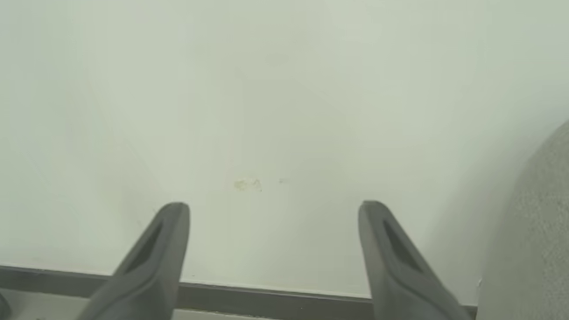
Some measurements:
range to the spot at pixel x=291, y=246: 464 millimetres
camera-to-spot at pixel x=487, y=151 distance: 346 millimetres
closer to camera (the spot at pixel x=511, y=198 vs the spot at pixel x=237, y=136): the spot at pixel x=511, y=198
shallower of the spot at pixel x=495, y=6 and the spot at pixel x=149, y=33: the spot at pixel x=495, y=6
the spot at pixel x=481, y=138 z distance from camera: 342 millimetres
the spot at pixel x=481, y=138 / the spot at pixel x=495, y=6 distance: 99 millimetres
